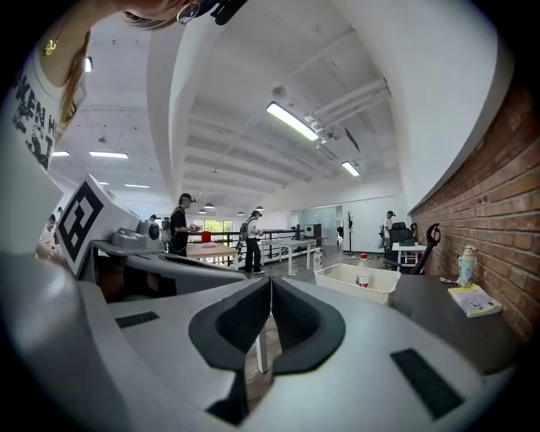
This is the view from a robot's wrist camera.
| d(the surface at 318,124, the box at 356,281) (centimetres) | 226 |
| the surface at 366,170 → the surface at 305,101 length (centimetres) | 385 |
| closer to viewer the surface at 368,234 vs the box at 356,281 | box at 356,281 |
| the surface at 299,267 depth beyond the surface at 305,101 (centimetres) | 170 |
| the surface at 318,124 depth estimate (centimetres) | 180 |
| estimated depth of the surface at 366,170 (centimetres) | 409 |
